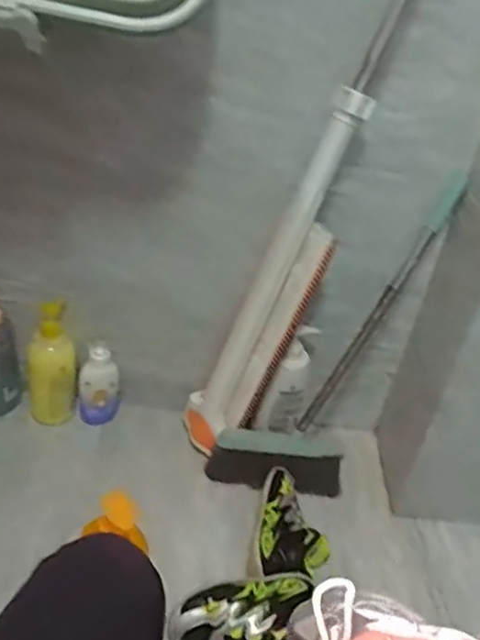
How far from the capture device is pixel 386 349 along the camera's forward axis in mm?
1143

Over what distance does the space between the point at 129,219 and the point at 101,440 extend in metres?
0.430

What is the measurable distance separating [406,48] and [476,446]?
25.44 inches

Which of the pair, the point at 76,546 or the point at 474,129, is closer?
the point at 76,546

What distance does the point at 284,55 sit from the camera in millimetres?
841

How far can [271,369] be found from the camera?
3.470 feet

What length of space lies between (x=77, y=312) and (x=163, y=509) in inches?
15.70

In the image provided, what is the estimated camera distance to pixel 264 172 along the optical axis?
0.993 meters

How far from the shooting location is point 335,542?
1070 millimetres

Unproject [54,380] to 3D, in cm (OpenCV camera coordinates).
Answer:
(-34.7, 11.4, 111.3)

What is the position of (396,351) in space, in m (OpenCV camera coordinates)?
(0.303, 0.061, 1.144)

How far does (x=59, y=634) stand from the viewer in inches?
19.35

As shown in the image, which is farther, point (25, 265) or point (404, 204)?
point (25, 265)

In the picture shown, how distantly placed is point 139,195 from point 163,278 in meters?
0.182

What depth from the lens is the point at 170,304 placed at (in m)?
1.154

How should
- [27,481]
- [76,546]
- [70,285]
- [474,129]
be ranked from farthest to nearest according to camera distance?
[70,285], [27,481], [474,129], [76,546]

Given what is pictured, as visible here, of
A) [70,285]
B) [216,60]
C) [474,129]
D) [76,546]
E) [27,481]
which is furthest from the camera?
[70,285]

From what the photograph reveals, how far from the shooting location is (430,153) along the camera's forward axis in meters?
0.922

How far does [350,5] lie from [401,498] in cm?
81.6

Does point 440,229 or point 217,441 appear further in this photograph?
point 217,441

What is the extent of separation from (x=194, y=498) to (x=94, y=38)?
779 millimetres

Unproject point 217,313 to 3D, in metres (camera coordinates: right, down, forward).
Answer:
(-0.043, -0.014, 1.161)

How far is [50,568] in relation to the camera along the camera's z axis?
0.494 metres
